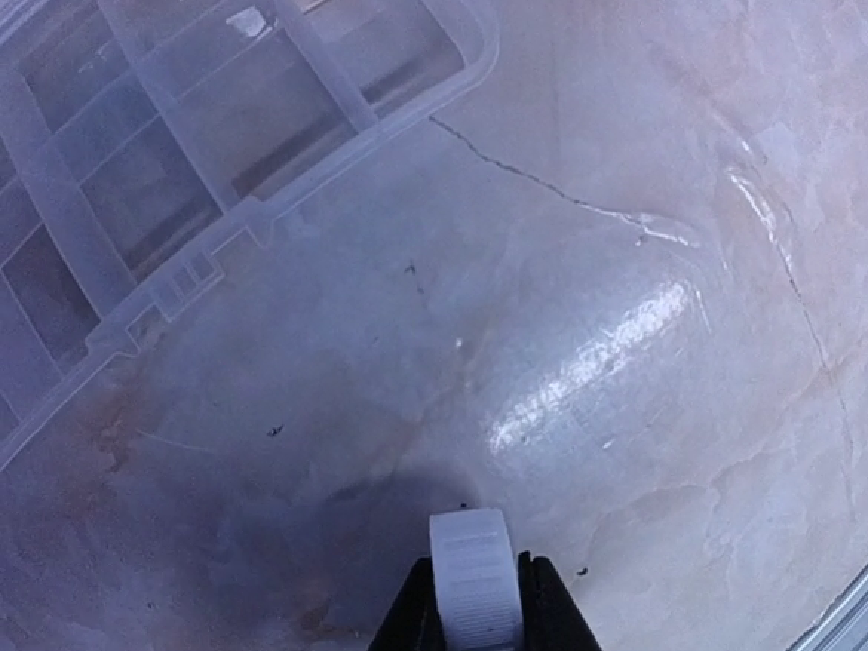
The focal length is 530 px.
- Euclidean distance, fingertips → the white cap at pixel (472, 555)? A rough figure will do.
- 2 cm
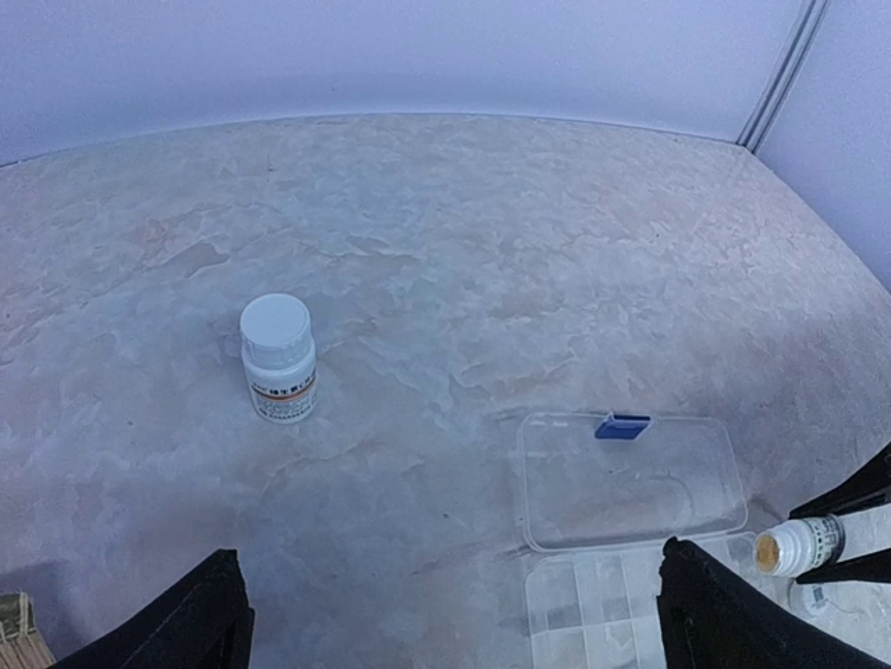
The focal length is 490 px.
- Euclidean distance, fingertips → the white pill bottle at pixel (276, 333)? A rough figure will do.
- 13 cm
